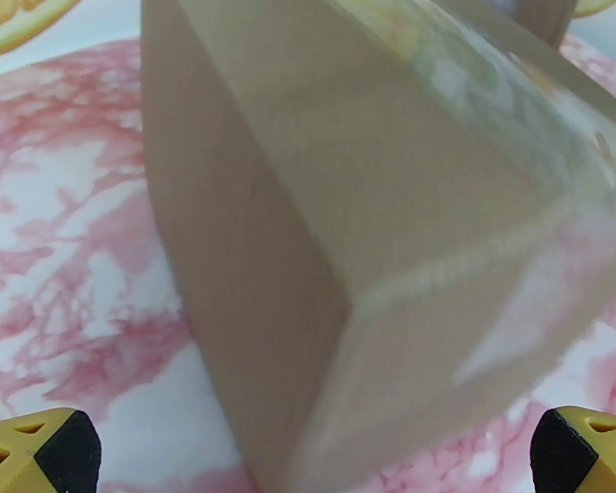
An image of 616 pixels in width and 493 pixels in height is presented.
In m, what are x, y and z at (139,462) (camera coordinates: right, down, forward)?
(-0.077, 0.101, 0.207)

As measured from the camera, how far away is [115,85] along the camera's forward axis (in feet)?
1.33

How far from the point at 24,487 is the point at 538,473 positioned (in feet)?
0.33

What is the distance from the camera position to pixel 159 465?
8.17 inches

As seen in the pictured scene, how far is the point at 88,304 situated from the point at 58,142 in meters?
0.16

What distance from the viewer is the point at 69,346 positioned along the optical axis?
241 mm

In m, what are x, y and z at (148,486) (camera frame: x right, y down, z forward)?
(-0.072, 0.111, 0.200)

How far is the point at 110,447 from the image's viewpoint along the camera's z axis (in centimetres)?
20.9

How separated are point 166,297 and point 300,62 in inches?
7.05

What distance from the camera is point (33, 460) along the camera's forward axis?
0.07 metres

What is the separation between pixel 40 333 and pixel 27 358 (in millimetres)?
17

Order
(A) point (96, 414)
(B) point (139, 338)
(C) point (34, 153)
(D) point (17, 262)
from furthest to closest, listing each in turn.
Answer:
1. (C) point (34, 153)
2. (D) point (17, 262)
3. (B) point (139, 338)
4. (A) point (96, 414)

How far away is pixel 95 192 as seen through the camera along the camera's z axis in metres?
0.32

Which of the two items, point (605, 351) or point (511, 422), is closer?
point (511, 422)

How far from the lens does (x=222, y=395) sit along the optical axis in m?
0.22

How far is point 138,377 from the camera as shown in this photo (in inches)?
9.30

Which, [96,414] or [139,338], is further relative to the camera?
[139,338]

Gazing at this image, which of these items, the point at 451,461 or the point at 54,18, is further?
the point at 54,18

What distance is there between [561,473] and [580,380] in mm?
207

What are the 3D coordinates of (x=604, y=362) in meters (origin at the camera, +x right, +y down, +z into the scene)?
(0.180, 0.076, 0.262)

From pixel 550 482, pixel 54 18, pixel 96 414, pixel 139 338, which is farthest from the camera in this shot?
pixel 54 18

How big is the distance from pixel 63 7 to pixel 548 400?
1.779 ft

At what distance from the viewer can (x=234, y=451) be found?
217mm
